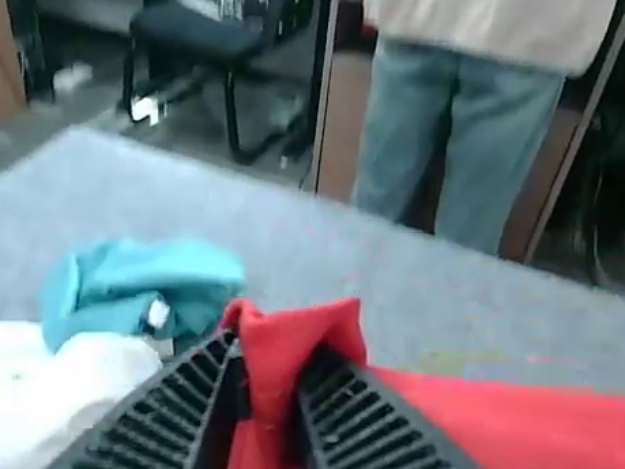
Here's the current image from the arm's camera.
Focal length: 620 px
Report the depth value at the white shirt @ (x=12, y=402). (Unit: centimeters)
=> 37.5 centimeters
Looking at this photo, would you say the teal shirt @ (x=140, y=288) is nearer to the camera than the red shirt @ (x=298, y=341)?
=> No
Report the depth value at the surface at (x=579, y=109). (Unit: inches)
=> 49.3 inches
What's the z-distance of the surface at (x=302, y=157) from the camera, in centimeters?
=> 211.9 centimeters
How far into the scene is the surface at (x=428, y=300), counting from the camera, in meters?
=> 0.562 meters
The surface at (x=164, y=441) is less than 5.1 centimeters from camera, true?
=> No
